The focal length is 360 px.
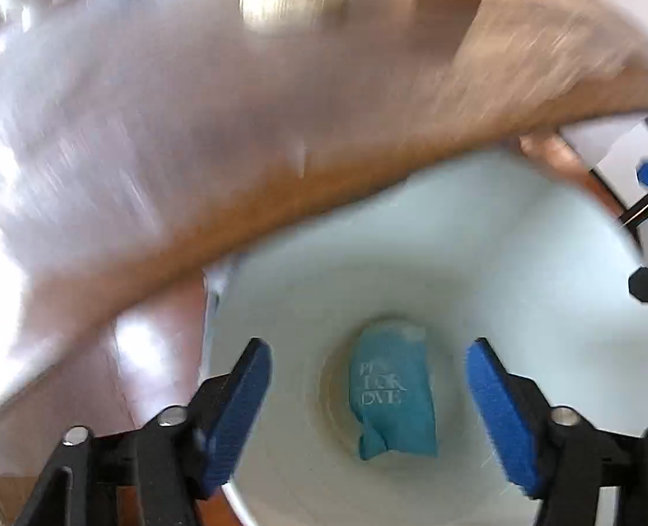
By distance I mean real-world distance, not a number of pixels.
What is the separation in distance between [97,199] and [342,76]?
98 millimetres

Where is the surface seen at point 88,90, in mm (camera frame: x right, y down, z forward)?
(-114, -80, 128)

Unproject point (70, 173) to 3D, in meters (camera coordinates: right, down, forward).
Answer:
(-0.097, -0.033, 0.108)

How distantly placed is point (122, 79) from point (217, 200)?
94mm

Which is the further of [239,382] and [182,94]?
[182,94]

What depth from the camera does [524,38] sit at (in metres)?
0.143

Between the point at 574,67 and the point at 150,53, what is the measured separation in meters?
0.217

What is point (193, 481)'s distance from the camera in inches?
2.43

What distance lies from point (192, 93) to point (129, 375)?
27.26 inches

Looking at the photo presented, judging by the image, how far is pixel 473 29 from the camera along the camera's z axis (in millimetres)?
143

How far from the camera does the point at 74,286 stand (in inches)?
3.54

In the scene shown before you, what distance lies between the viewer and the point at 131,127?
11.5cm

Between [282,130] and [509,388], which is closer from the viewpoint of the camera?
[509,388]

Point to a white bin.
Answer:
[574,288]

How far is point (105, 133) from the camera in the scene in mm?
115

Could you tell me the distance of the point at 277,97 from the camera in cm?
11.8

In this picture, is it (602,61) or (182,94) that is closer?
(182,94)

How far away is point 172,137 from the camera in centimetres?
11.1

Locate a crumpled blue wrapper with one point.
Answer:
[396, 396]
